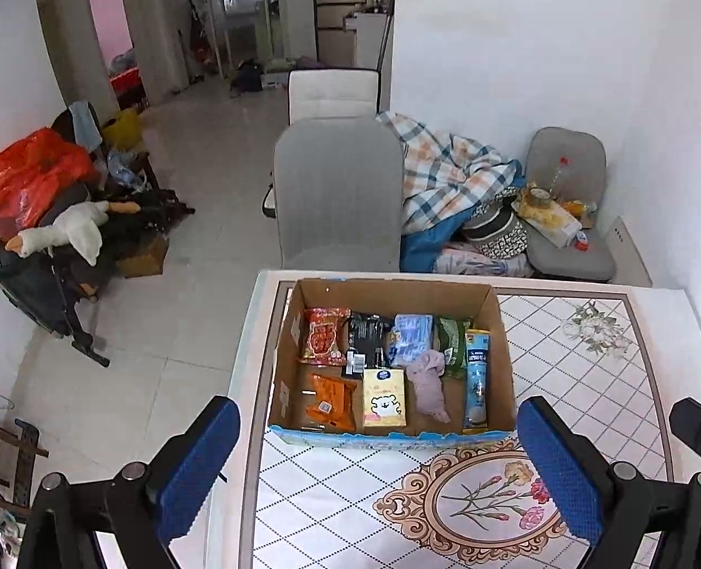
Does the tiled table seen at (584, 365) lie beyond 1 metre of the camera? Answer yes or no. No.
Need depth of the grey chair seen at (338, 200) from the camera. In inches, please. 39.4 inches.
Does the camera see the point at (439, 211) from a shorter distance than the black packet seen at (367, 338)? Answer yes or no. No.
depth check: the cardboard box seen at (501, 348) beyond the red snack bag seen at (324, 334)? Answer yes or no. No.
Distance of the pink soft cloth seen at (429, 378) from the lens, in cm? 49.3 centimetres.
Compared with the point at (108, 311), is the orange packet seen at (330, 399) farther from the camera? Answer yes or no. No.
